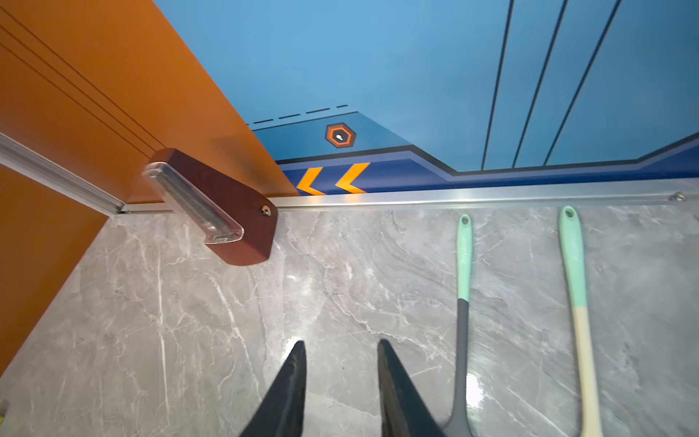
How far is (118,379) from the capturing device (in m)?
0.403

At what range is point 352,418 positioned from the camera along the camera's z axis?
0.896 feet

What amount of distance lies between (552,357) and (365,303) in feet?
0.653

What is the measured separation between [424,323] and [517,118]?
24.6 centimetres

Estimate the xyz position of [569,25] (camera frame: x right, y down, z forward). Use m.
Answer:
(0.188, -0.145, 0.202)

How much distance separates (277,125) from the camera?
35.5cm

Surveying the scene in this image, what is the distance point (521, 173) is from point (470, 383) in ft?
0.861

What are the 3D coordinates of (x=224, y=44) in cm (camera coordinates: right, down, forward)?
(-13.0, -17.3, 26.9)

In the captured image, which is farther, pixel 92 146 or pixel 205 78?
pixel 92 146

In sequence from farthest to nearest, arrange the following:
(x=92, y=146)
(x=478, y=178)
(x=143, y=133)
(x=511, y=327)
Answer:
(x=92, y=146) → (x=143, y=133) → (x=478, y=178) → (x=511, y=327)

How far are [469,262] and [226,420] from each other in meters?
0.363

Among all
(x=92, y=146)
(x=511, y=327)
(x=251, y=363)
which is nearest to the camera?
(x=511, y=327)

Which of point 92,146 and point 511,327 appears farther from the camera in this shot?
point 92,146

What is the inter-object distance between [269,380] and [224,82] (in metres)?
0.364

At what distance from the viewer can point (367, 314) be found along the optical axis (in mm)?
323

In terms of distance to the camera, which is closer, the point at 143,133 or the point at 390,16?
the point at 390,16

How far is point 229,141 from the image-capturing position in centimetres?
40.2

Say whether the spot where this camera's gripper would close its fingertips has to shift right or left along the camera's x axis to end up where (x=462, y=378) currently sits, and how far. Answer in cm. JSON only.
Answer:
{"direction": "right", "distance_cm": 12.6}

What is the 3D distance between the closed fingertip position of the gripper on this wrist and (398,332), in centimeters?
23.3

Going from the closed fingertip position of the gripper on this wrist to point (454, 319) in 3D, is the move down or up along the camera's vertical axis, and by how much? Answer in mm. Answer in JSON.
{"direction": "down", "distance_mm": 66}

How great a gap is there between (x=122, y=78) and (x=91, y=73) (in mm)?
44

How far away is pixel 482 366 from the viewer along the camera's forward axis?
258mm

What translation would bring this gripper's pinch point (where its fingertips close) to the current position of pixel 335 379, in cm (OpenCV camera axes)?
(-0.8, 13.8, 20.3)

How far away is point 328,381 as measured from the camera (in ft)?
0.982

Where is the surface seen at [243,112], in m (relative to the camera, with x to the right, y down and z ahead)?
(-0.139, -0.133, 0.347)

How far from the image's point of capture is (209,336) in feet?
1.267

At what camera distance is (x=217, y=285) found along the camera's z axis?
1.416ft
